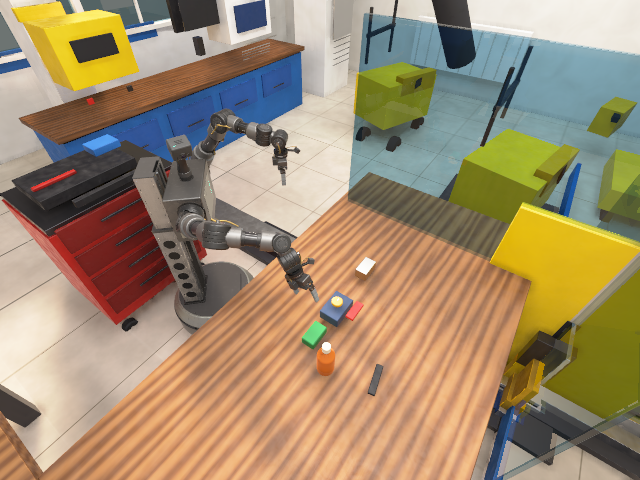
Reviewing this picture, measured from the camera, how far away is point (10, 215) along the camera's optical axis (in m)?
3.16

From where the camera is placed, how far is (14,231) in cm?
300.5

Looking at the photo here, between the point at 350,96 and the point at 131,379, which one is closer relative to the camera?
the point at 131,379

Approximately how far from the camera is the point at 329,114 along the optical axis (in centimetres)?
483.3

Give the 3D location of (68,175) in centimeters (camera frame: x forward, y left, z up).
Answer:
(177.4, 135.0, 34.6)

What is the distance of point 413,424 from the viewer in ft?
3.73

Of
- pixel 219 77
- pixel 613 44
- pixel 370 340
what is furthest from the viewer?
pixel 613 44

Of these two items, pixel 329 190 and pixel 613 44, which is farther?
pixel 613 44

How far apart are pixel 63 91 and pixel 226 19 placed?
182.5 cm

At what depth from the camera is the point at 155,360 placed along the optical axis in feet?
7.07

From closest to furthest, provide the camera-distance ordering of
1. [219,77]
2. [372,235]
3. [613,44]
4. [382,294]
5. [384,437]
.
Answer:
[384,437] → [382,294] → [372,235] → [219,77] → [613,44]

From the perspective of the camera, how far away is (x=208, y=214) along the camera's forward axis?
167.5 cm

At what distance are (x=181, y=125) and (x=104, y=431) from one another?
3.11 meters

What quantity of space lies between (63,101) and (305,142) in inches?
100.71

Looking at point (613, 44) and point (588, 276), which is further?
point (613, 44)

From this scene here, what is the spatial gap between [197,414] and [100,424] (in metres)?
0.32

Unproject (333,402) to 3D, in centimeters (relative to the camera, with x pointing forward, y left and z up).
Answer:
(118.4, -4.8, -58.2)

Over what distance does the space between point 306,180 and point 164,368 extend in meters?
2.67

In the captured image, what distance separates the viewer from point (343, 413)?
1158 millimetres

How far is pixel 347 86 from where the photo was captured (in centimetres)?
562.7

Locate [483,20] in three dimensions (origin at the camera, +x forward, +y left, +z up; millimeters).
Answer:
(4655, -2303, 3091)

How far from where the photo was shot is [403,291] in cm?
153.7

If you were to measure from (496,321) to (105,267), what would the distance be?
2102mm
